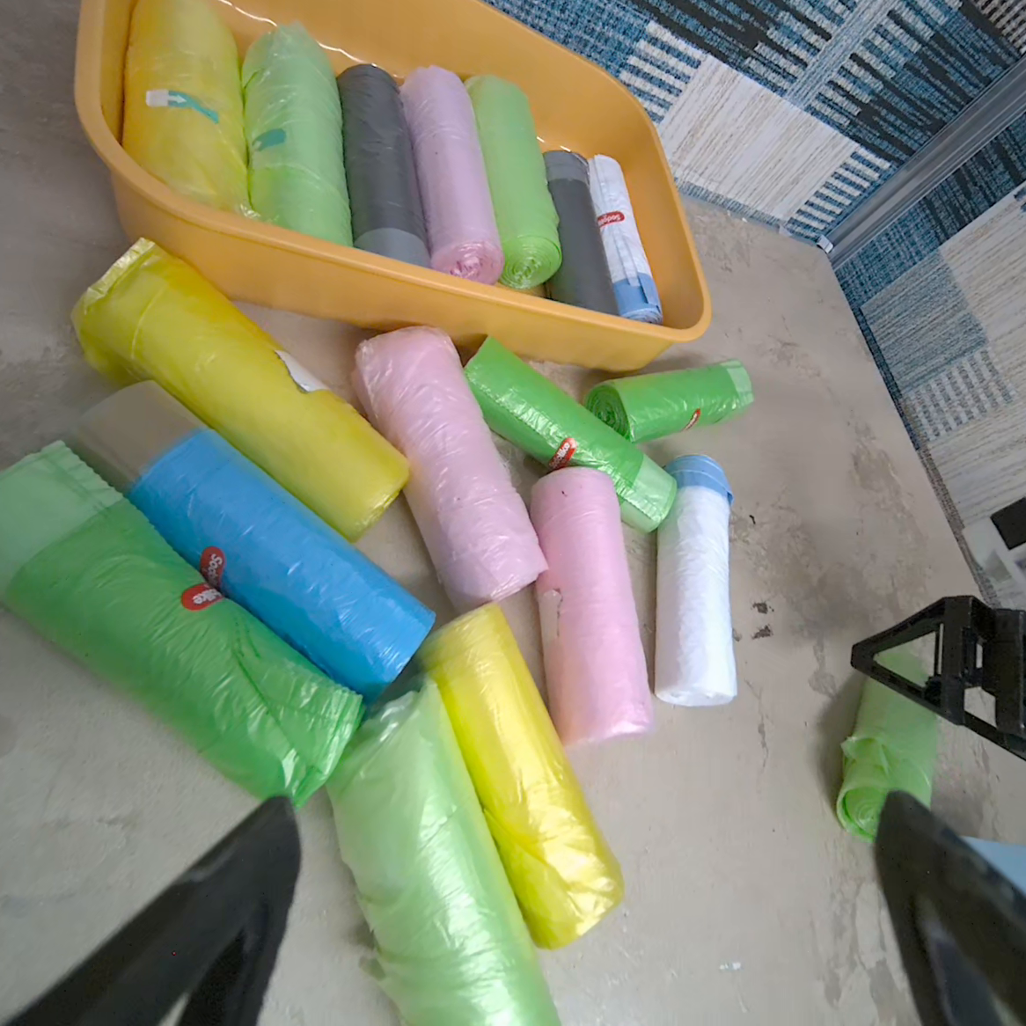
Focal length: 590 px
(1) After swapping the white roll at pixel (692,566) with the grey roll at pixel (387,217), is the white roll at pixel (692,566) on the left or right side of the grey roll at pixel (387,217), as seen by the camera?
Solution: left
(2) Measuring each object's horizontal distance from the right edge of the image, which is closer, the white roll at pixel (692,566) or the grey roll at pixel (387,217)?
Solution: the white roll
